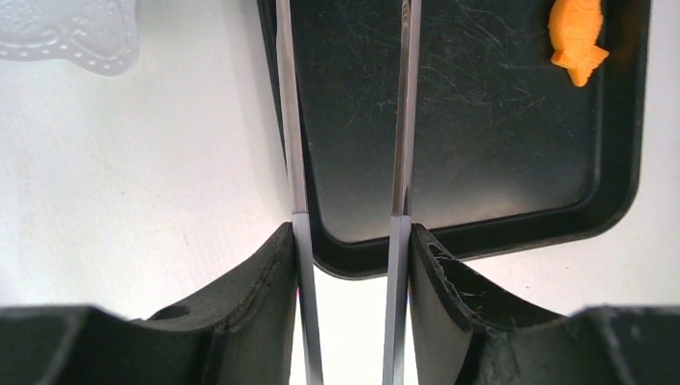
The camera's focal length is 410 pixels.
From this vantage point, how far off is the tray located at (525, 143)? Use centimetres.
29.0 centimetres
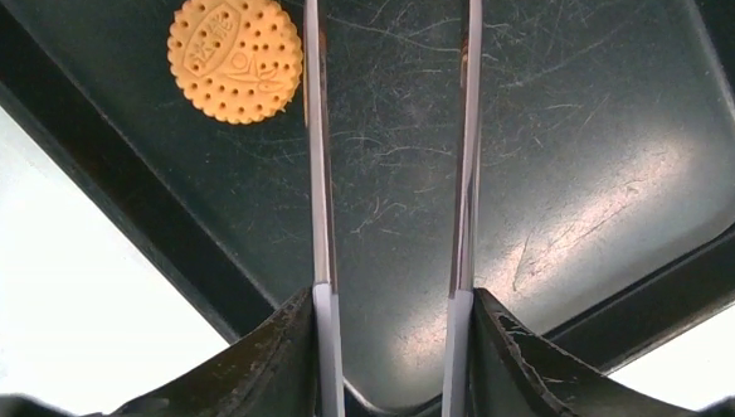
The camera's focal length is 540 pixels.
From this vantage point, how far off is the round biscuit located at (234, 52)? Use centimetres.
19.9 centimetres
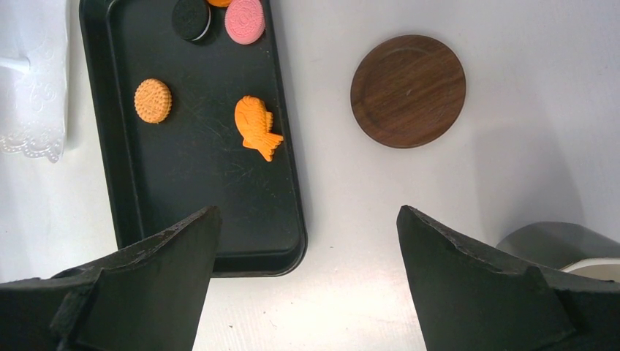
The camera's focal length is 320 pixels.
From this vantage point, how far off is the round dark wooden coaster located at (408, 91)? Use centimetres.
24.8 centimetres
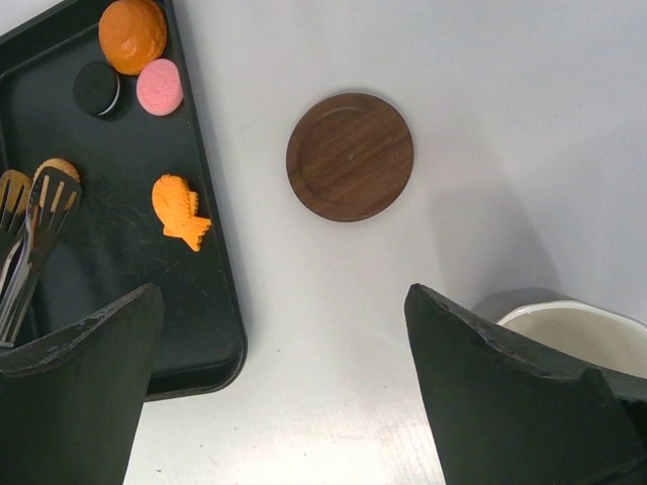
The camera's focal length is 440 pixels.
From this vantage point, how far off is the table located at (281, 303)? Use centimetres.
32.2 centimetres
